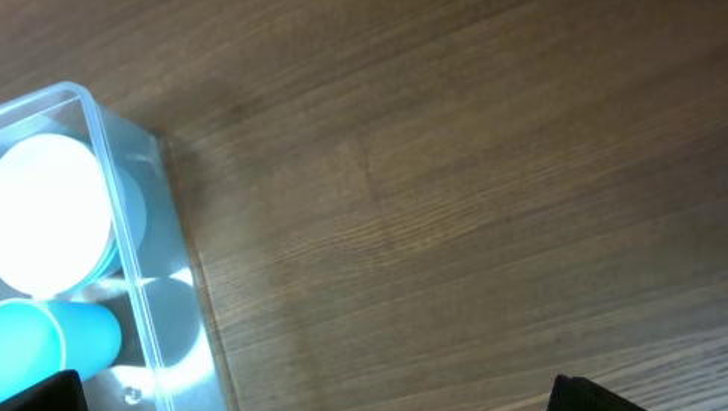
Camera distance of the spot at x=340, y=353? 0.359 meters
I want to know how far the spot at x=258, y=202 is from the camera. 0.381 meters
Which has the larger distance to the camera, the spot at x=167, y=395 or the spot at x=551, y=230? The spot at x=551, y=230
depth of the spot at x=88, y=395 0.387 meters
